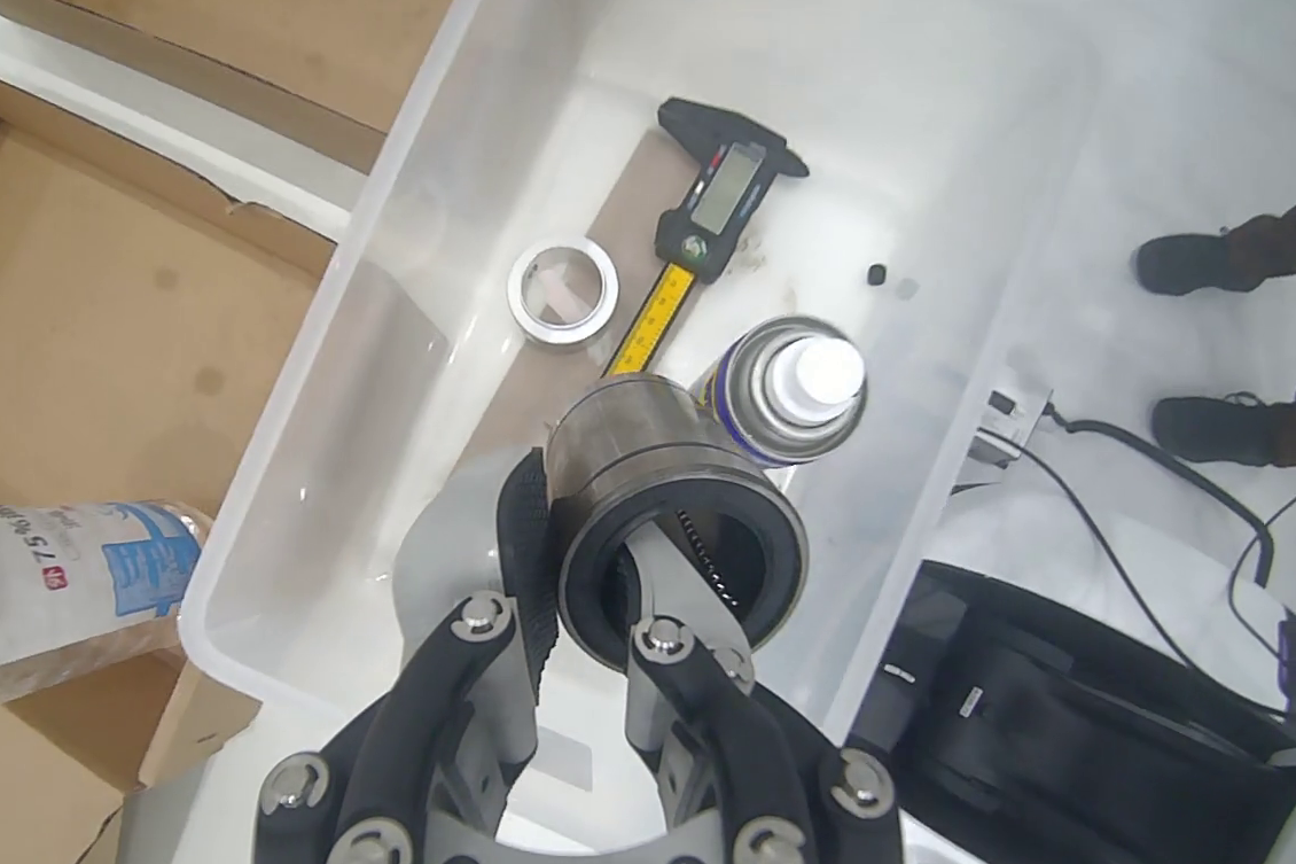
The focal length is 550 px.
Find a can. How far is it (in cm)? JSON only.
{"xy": [786, 392], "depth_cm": 14.8}
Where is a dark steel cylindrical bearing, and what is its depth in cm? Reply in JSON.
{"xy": [633, 456], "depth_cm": 12.2}
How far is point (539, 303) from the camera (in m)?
0.257
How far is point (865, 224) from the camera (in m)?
0.252
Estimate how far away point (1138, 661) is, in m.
0.607
